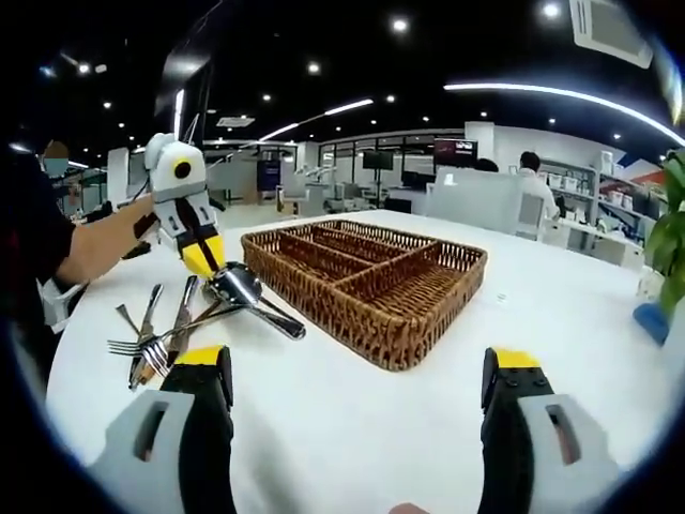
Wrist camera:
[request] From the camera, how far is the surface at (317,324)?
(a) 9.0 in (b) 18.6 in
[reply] a
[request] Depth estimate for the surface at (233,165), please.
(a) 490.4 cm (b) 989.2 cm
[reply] a
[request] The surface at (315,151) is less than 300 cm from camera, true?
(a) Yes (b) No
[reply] b
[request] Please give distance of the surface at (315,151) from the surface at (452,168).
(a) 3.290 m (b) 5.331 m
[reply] b
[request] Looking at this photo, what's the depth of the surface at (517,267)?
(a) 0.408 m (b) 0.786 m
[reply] a
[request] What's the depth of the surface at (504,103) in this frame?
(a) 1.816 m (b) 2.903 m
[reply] b
